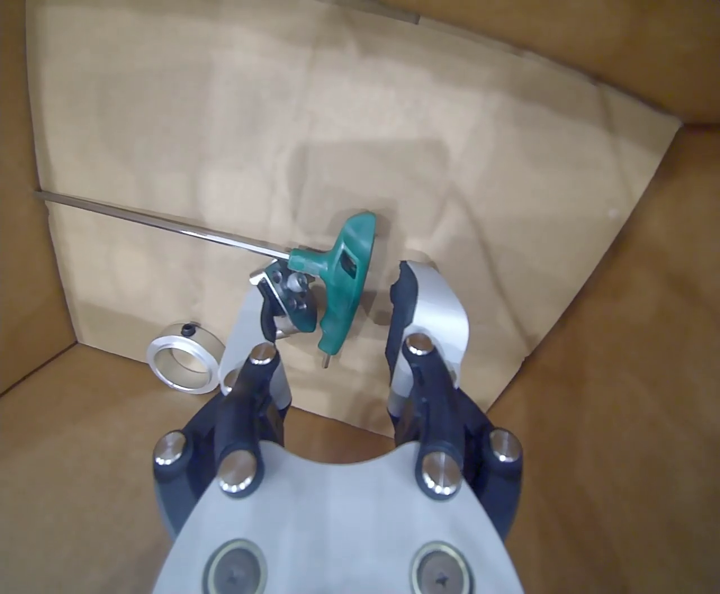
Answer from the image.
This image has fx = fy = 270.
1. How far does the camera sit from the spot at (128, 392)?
158 mm
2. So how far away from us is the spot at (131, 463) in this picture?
127 mm
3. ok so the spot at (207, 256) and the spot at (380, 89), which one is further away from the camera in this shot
the spot at (207, 256)
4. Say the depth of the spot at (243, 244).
132 mm
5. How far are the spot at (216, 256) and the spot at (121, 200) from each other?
54 mm
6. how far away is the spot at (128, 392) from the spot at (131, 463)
47 mm
